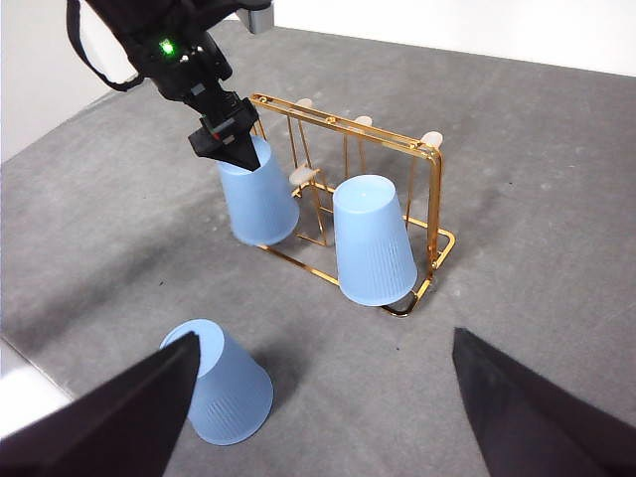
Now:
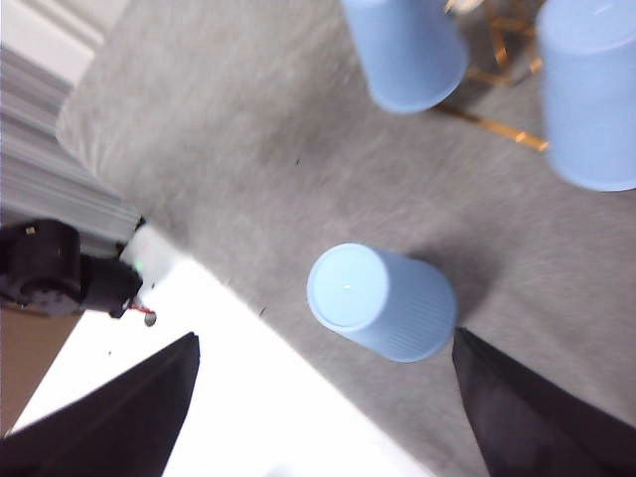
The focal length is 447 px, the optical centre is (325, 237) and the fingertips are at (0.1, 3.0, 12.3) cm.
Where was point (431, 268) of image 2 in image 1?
[259, 367]
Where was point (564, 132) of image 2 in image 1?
[344, 264]
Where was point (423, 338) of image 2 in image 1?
[245, 416]
